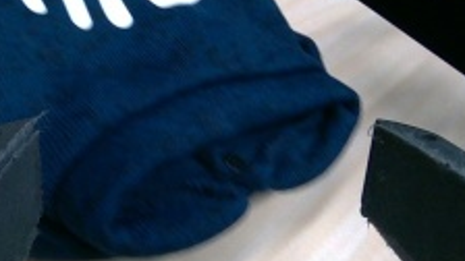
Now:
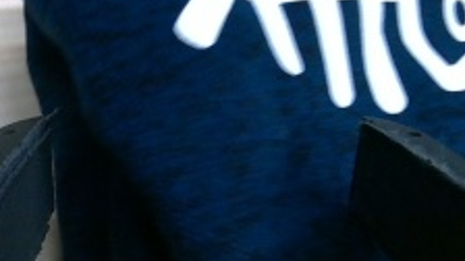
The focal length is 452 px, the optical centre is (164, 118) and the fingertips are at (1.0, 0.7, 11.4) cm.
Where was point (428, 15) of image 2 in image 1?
out of view
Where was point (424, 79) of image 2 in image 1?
[149, 6]
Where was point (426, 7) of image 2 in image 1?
out of view
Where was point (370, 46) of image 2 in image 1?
out of view
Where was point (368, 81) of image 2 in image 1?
[103, 12]
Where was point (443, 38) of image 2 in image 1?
out of view
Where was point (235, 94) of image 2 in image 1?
[1, 30]
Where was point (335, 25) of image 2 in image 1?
out of view
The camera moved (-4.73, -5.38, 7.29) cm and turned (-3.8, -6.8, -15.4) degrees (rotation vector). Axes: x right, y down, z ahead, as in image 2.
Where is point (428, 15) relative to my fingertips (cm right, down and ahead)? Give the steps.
In image 1: out of view, so can't triangulate
Estimated depth ≈ 14.9 cm
Right of the camera = (x - centre x) · depth / focal length = (428 - 164) · 14.9 / 452 = 8.7 cm
Down from the camera = (y - centre y) · depth / focal length = (15 - 118) · 14.9 / 452 = -3.4 cm
From the fingertips = (right, down, depth) - fingertips = (8.7, -3.4, 14.9) - (1.0, 0.7, 11.4) = (7.7, -4.1, 3.5) cm
Would the fingertips close on that exact spot? no
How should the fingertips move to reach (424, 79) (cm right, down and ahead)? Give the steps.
In image 1: (149, 6)
Lens distortion: small
Corrected for the turn = (149, 6) rotated by (3.8, 6.8, 15.4) degrees = (238, -20)
Disparity in x = 238 - 424 = -186 px
Pixels from centre = 238 - 164 = 74 px
Depth = (focal length · move right - pixels from centre · move ahead) / disparity = (452 · (-4.73) - 74 · 7.29) / (-186) = (-2137.96 - 539.46) / (-186) = -2677.42 / (-186) = 14.4 cm
Right of the camera = (x - centre x) · depth / focal length = (424 - 164) · 14.4 / 452 = 8.3 cm
Down from the camera = (y - centre y) · depth / focal length = (79 - 118) · 14.4 / 452 = -1.2 cm
From the fingertips = (right, down, depth) - fingertips = (8.3, -1.2, 14.4) - (1.0, 0.7, 11.4) = (7.3, -1.9, 3.0) cm
Would the fingertips close on that exact spot? no
